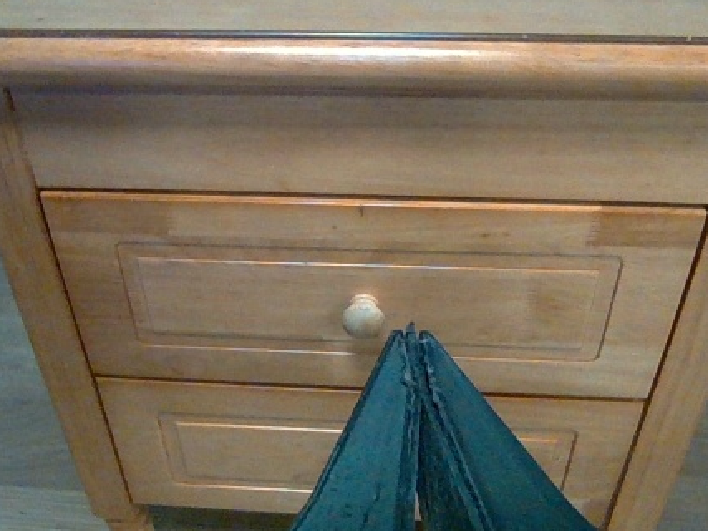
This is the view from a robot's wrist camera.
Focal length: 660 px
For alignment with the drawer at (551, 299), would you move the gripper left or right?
right
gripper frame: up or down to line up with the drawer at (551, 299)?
down
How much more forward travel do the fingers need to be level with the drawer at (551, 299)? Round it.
23 cm
